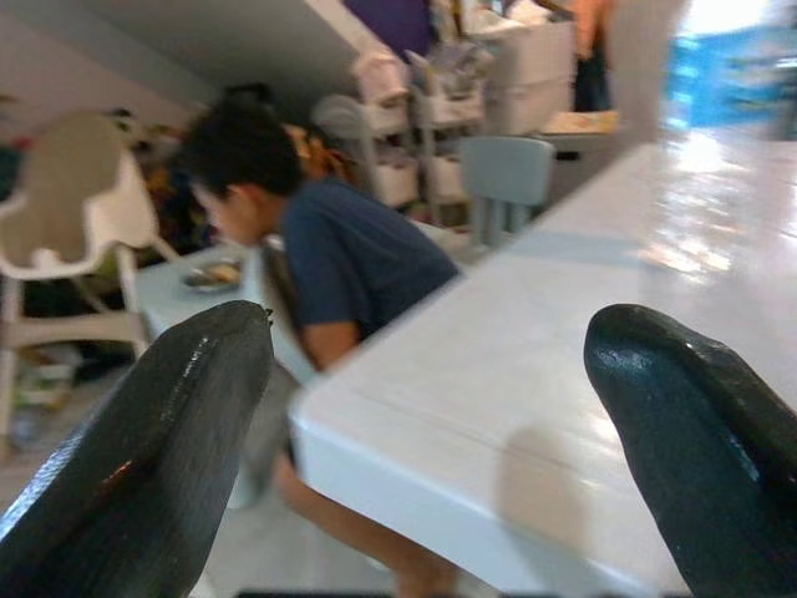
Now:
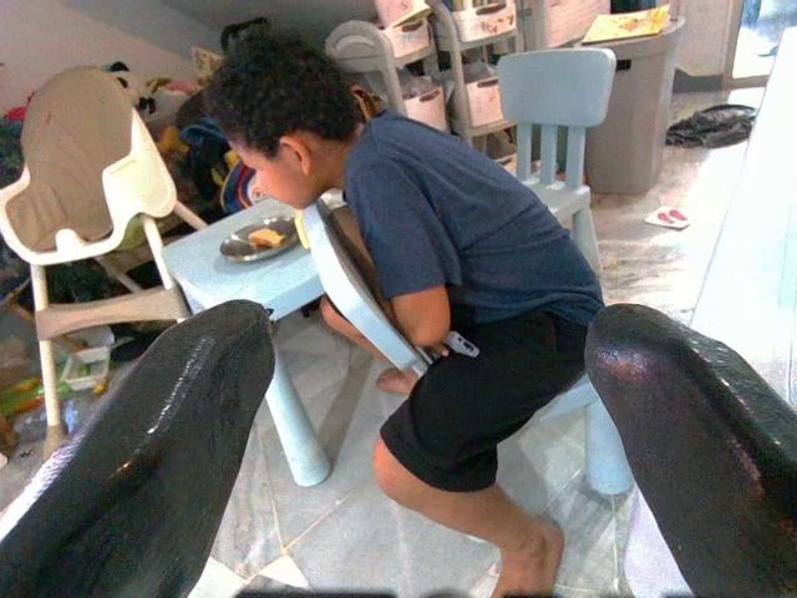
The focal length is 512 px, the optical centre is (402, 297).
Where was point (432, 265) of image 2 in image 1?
[342, 303]
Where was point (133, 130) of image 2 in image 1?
[122, 168]
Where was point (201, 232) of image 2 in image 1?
[171, 263]
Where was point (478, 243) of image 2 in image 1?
[388, 289]
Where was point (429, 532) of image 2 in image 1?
[337, 558]
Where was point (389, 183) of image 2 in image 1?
[312, 233]
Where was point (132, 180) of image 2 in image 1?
[114, 211]
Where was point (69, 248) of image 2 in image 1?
[46, 266]
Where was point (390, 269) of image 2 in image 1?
[306, 303]
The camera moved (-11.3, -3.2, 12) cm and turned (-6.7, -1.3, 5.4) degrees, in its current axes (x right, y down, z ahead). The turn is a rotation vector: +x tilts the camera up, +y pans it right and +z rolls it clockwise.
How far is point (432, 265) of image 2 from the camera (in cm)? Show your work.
Match in image 1: (342, 303)
Lens distortion: small
With the camera's turn undone = (342, 303) rotated by (6.7, 1.3, -5.4) degrees = (351, 248)
Shift in x = 351 - 432 = -81 px
Pixels from centre = 351 - 402 = -51 px
Depth = (focal length * move right - pixels from centre * move ahead) / shift = (512 * (-11.3) - (-51) * 12) / (-81) = (-5785.6 - (-612)) / (-81) = -5173.6 / (-81) = 63.9 cm
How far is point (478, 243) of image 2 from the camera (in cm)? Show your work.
Match in image 1: (388, 289)
Lens distortion: small
With the camera's turn undone = (388, 289) rotated by (6.7, 1.3, -5.4) degrees = (396, 230)
Shift in x = 396 - 478 = -82 px
Pixels from centre = 396 - 402 = -6 px
Depth = (focal length * move right - pixels from centre * move ahead) / shift = (512 * (-11.3) - (-6) * 12) / (-82) = (-5785.6 - (-72)) / (-82) = -5713.6 / (-82) = 69.7 cm
